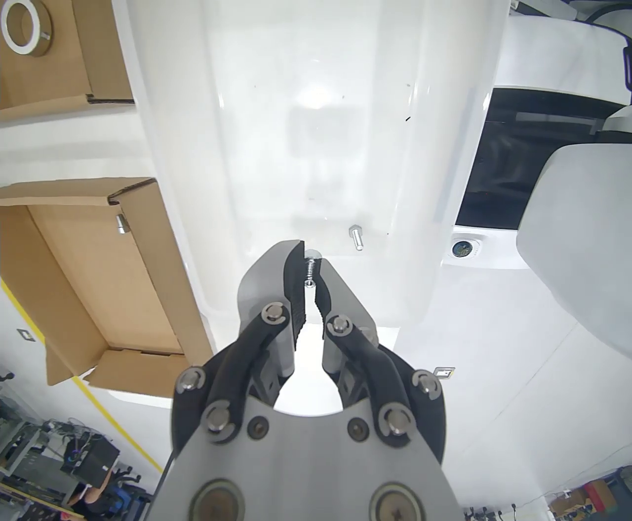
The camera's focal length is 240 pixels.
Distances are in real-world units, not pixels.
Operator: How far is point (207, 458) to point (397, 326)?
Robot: Straight-line distance, point (207, 458) to point (397, 326): 33.2 cm.
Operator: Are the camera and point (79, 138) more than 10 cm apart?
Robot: yep
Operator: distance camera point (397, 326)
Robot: Relative to the camera, point (397, 326) sits at a depth of 34.2 cm.
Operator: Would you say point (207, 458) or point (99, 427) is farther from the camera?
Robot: Given point (207, 458) and point (99, 427), the farther one from the lens is point (99, 427).
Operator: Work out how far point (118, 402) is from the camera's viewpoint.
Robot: The camera sees point (118, 402) at a depth of 200.2 cm.
